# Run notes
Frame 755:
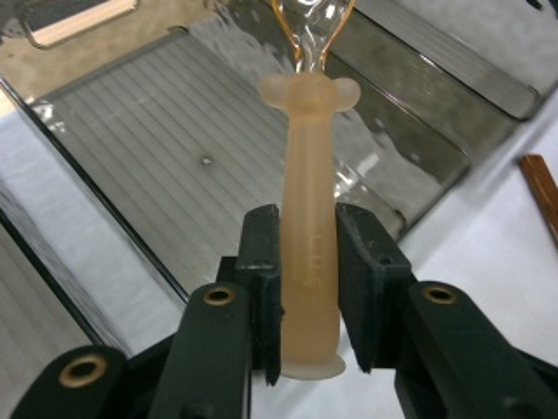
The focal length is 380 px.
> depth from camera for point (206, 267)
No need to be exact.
The camera is 0.23 m from point (206, 267).
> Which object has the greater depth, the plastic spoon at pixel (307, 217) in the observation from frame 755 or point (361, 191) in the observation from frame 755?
It would be point (361, 191) in the observation from frame 755.
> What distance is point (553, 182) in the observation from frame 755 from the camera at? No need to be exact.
It's roughly 0.28 m from the lens.
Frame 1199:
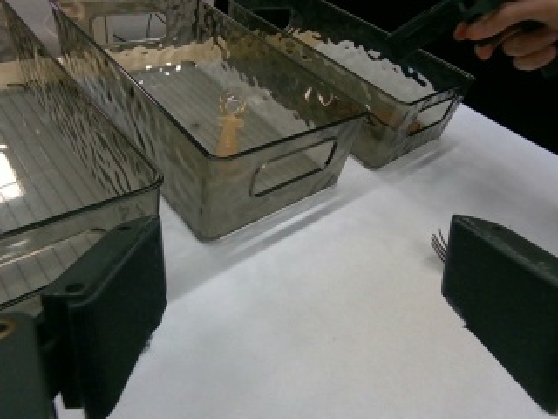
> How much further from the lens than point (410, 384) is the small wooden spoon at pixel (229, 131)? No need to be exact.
Roughly 0.12 m farther from the camera.
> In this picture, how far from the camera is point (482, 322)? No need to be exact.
0.09 m.
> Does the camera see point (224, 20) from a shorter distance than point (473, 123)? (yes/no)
yes
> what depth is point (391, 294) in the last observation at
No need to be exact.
0.27 m, roughly.
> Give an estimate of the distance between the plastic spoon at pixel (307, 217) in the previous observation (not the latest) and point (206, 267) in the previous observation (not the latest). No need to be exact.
0.15 m or so.
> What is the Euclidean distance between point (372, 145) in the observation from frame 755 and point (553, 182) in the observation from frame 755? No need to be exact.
About 0.15 m.
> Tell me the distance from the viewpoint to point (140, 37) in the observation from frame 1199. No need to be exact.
Estimated at 0.41 m.
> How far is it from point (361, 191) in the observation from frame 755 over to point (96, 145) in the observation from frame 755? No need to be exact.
It's about 0.19 m.
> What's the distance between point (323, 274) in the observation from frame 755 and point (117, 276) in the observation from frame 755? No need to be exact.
I get 0.17 m.
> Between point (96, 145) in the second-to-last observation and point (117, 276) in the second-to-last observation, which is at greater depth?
Point (96, 145) in the second-to-last observation.
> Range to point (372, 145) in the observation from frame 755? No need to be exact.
The depth is 0.25 m.
